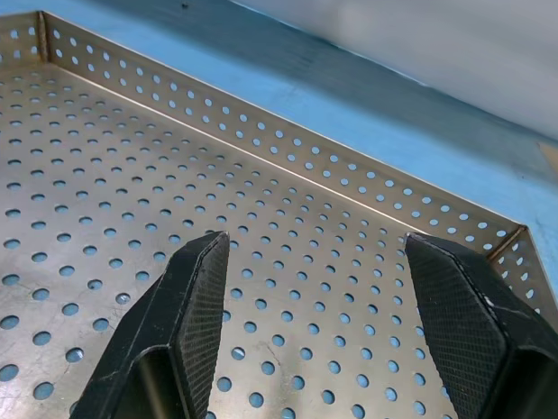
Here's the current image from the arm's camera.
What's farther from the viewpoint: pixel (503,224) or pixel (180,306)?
Pixel (503,224).
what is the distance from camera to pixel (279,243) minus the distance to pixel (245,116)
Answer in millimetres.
Around -48 millimetres, I think.
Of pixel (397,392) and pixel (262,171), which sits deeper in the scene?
The farther one is pixel (262,171).
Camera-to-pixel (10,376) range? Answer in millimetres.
130 millimetres.
